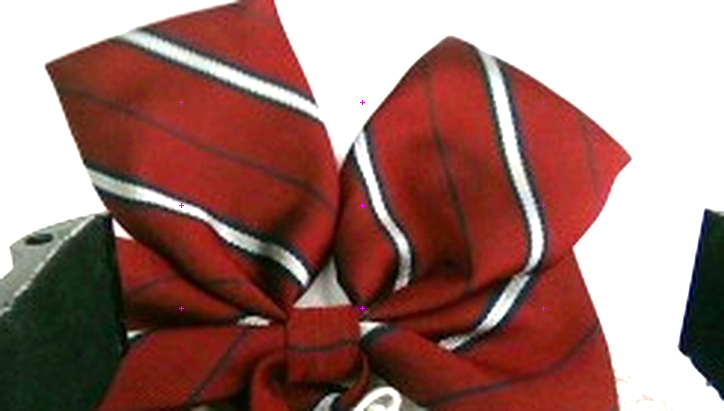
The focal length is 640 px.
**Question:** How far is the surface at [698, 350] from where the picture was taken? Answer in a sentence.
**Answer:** It's roughly 98 millimetres from the lens.

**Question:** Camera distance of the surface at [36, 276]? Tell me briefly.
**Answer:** Close to 73 millimetres.

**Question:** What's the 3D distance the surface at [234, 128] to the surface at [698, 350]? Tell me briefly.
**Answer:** About 111 millimetres, straight-line.

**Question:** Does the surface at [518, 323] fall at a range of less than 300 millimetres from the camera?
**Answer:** Yes

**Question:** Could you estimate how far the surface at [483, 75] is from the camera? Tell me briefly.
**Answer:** Looks like 168 millimetres.

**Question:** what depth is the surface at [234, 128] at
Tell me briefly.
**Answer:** Roughly 160 millimetres.

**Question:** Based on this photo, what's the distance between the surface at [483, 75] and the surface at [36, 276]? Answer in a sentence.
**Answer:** The distance is about 125 millimetres.

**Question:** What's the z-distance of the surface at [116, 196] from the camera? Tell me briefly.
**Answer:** Somewhere near 154 millimetres.

